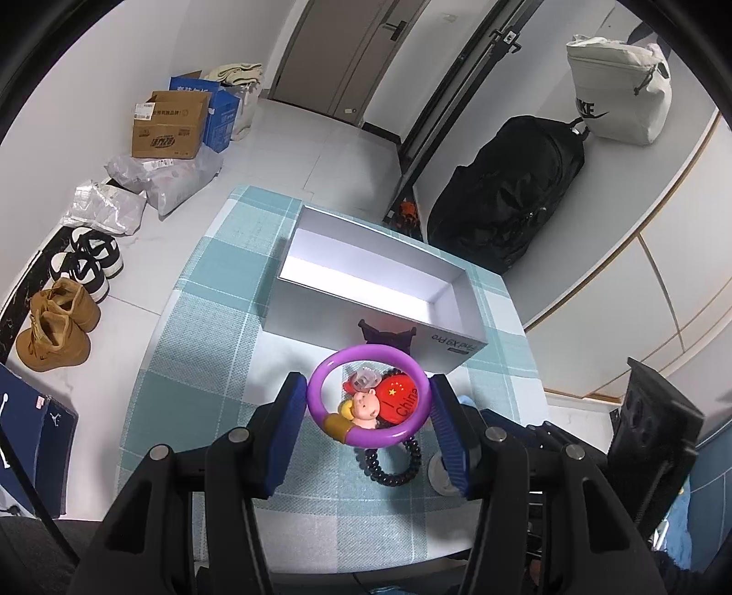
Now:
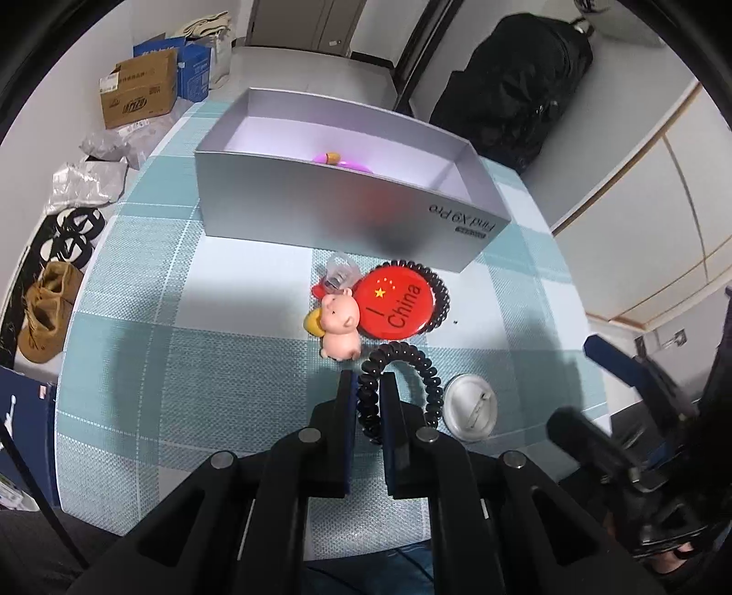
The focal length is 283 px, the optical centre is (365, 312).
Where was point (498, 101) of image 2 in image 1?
[494, 207]
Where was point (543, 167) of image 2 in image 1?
[527, 265]
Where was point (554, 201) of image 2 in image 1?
[534, 296]
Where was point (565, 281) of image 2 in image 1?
[532, 376]
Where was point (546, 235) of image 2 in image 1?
[520, 335]
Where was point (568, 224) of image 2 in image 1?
[546, 316]
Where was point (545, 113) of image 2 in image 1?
[534, 218]
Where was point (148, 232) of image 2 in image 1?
[212, 316]
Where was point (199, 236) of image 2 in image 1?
[257, 330]
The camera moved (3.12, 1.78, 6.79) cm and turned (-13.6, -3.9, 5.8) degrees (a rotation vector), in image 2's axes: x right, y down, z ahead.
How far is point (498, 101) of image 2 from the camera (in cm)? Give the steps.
Same point in image 1: (494, 207)
Lens distortion: too large to triangulate
Estimated depth ≈ 35.0 cm
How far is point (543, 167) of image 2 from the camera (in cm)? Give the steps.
Same point in image 1: (527, 265)
Lens distortion: too large to triangulate
Estimated depth ≈ 42.7 cm
